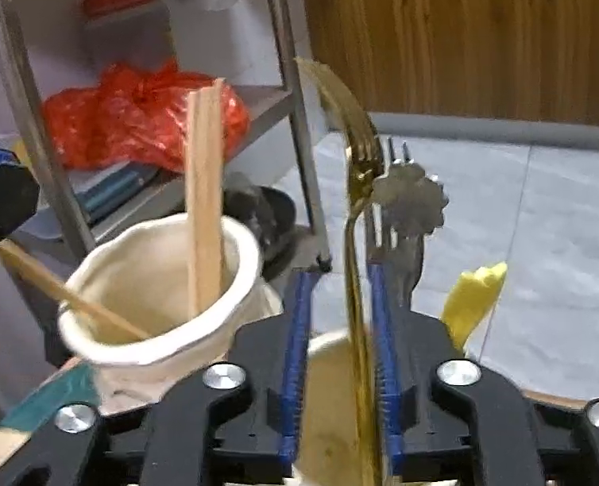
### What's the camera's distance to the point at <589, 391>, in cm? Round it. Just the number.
77

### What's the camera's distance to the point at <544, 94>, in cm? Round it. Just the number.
135

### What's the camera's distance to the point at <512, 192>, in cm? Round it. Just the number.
131

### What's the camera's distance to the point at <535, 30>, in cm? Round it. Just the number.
124

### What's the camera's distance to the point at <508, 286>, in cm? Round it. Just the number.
104

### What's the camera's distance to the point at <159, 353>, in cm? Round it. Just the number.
15

